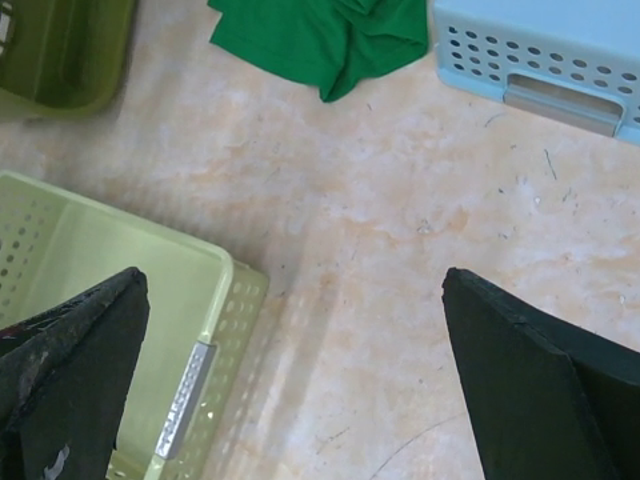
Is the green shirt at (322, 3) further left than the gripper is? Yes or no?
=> No.
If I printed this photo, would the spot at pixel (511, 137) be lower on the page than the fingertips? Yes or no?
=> No.
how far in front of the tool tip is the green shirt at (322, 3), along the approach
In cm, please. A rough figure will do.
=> The green shirt at (322, 3): 35 cm.
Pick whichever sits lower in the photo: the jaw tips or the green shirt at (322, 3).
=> The jaw tips are lower in the photo.
